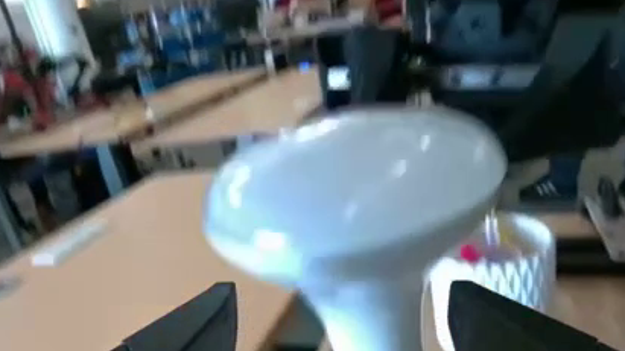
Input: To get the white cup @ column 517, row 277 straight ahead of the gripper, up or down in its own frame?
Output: down
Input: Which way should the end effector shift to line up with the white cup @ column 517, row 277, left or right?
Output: right
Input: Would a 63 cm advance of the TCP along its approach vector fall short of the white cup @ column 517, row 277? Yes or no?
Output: no
